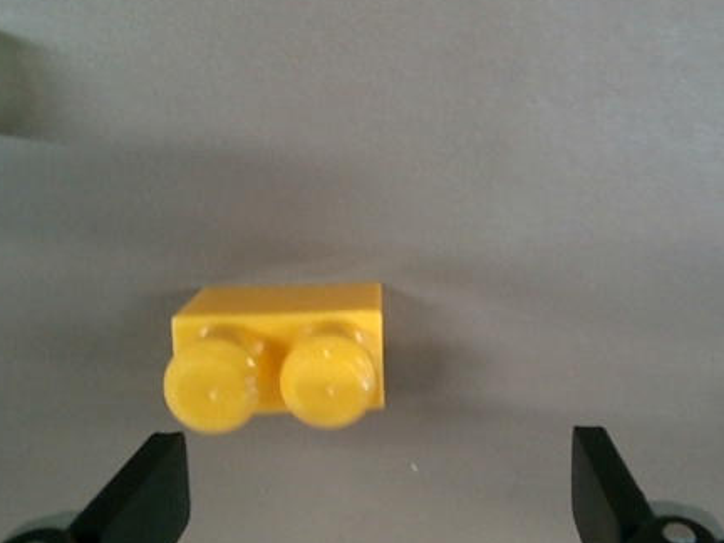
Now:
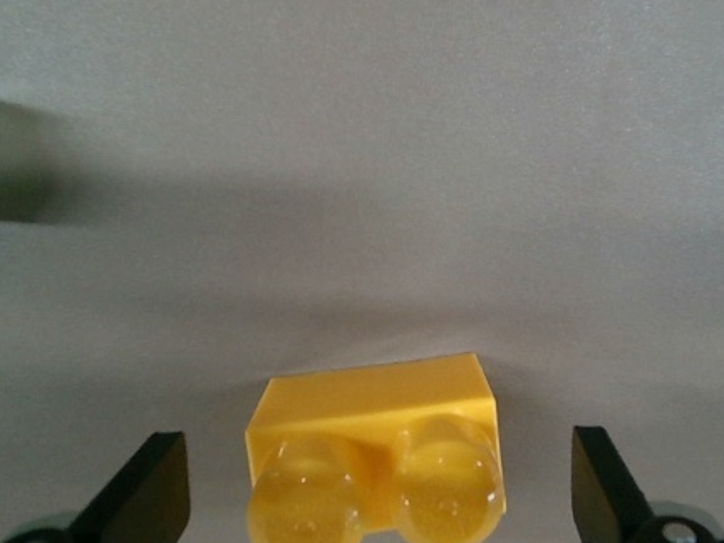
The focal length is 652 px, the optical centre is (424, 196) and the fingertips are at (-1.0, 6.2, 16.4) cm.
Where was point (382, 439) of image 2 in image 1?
[284, 334]
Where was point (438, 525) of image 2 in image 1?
[317, 401]
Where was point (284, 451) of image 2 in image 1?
[202, 336]
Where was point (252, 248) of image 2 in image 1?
[197, 175]
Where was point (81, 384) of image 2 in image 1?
[42, 275]
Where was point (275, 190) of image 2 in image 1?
[221, 127]
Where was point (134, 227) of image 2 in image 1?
[97, 147]
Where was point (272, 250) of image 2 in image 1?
[214, 178]
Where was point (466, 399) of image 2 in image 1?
[360, 310]
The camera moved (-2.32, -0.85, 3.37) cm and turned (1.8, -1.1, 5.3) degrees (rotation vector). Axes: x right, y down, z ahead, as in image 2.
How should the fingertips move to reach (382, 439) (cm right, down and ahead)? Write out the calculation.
Same point in image 1: (284, 334)
Lens distortion: small
Corrected for the turn = (284, 334) rotated by (-1.8, 1.1, -5.3) degrees = (310, 367)
Disparity in x = 310 - 382 = -72 px
Pixels from centre = 310 - 424 = -114 px
Depth = (focal length × move right - pixels from centre × move ahead) / disparity = (652 × (-2.32) - (-114) × 3.37) / (-72) = (-1512.64 - (-384.18)) / (-72) = -1128.46 / (-72) = 15.7 cm
Right of the camera = (x - centre x) × depth / focal length = (382 - 424) × 15.7 / 652 = -1.0 cm
Down from the camera = (y - centre y) × depth / focal length = (439 - 196) × 15.7 / 652 = 5.9 cm
Offset = (right, down, depth) - fingertips = (-1.0, 5.9, 15.7) - (-1.0, 6.2, 16.4) = (0.0, -0.3, -0.7) cm
Would closing now pinch that exact spot? yes
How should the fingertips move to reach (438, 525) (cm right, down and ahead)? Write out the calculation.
Same point in image 1: (317, 401)
Lens distortion: small
Corrected for the turn = (317, 401) rotated by (-1.8, 1.1, -5.3) degrees = (349, 432)
Disparity in y = 432 - 525 = -93 px
Pixels from centre = 432 - 196 = 236 px
Depth = (focal length × move down - pixels from centre × move ahead) / disparity = (652 × (-0.85) - 236 × 3.37) / (-93) = (-554.2 - 795.32) / (-93) = -1349.52 / (-93) = 14.5 cm
Right of the camera = (x - centre x) × depth / focal length = (438 - 424) × 14.5 / 652 = 0.3 cm
Down from the camera = (y - centre y) × depth / focal length = (525 - 196) × 14.5 / 652 = 7.3 cm
Offset = (right, down, depth) - fingertips = (0.3, 7.3, 14.5) - (-1.0, 6.2, 16.4) = (1.3, 1.1, -1.9) cm
Would closing now pinch that exact spot? maybe
